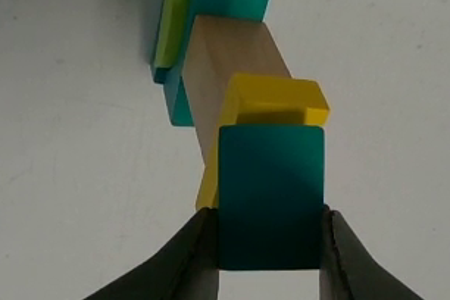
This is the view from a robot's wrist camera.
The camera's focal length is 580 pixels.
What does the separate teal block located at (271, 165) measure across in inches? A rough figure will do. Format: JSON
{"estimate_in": 1}
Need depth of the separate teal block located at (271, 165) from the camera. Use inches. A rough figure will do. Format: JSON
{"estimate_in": 6}
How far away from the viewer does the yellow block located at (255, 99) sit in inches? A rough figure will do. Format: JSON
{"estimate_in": 6}
